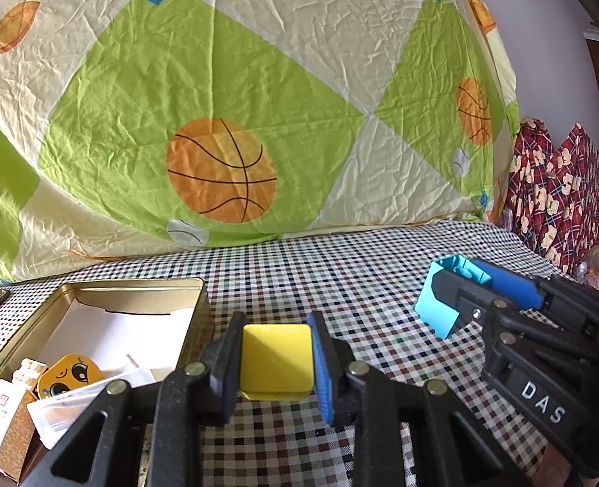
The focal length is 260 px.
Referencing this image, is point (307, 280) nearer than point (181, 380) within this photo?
No

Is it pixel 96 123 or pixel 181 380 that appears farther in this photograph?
pixel 96 123

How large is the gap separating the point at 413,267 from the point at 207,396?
349mm

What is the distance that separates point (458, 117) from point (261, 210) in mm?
459

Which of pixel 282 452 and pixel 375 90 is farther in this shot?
pixel 375 90

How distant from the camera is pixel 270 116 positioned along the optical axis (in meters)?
0.338

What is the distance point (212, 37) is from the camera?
26.5 centimetres

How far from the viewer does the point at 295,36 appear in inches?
11.83

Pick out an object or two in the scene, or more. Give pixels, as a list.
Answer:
- gold tin [194, 303]

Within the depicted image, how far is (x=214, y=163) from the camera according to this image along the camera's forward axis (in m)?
0.339

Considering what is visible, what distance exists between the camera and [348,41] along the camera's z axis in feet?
1.066

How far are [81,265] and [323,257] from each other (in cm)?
41.8

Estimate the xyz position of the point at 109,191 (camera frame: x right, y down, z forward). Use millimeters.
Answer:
(-277, -81, 305)

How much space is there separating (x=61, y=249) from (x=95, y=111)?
242 millimetres

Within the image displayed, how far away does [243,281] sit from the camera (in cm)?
32.9

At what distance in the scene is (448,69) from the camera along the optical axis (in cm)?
38.9

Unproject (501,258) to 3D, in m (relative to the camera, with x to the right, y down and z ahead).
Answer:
(0.368, 0.023, 0.370)

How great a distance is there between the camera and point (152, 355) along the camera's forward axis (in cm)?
19.5
